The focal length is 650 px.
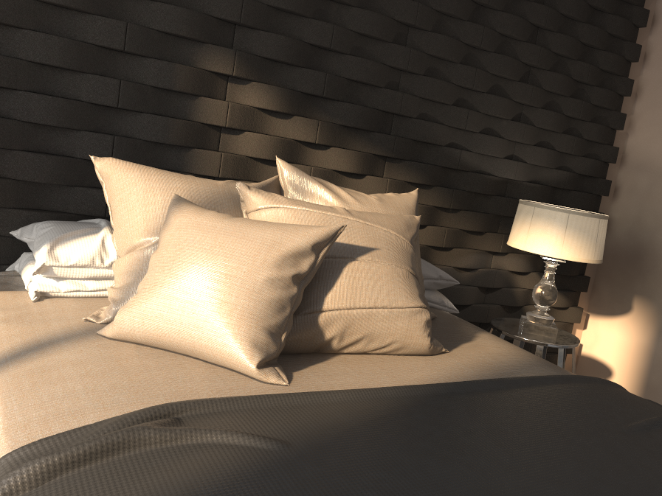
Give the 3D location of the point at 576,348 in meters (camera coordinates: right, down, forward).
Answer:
(1.59, 0.65, 4.08)

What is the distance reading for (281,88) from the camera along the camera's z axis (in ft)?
8.74

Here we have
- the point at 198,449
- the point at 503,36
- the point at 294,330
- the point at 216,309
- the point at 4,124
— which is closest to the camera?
the point at 198,449

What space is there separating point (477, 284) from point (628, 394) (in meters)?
1.58

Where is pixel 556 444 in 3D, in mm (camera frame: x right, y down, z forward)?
(495, 434, 1390)

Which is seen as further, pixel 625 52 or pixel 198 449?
pixel 625 52

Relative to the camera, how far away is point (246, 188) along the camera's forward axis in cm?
199

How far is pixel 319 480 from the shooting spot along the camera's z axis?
111 cm

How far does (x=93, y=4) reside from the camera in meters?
2.30

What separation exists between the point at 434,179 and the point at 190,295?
182 centimetres

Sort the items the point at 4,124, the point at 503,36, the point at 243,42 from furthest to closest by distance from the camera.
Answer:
the point at 503,36
the point at 243,42
the point at 4,124

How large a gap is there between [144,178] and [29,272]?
475 millimetres

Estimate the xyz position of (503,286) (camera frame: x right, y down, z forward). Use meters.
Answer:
(0.96, 0.21, 3.53)

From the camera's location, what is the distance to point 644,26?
11.9ft

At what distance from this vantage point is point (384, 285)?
185 centimetres

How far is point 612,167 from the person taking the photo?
3.88 metres

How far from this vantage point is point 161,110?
2501 millimetres

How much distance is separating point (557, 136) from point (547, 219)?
0.81 meters

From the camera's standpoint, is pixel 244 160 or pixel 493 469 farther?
pixel 244 160

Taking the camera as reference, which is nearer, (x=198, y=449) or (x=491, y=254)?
(x=198, y=449)

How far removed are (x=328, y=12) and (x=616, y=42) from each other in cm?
185

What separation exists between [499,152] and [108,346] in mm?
2289

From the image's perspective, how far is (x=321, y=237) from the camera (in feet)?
5.59
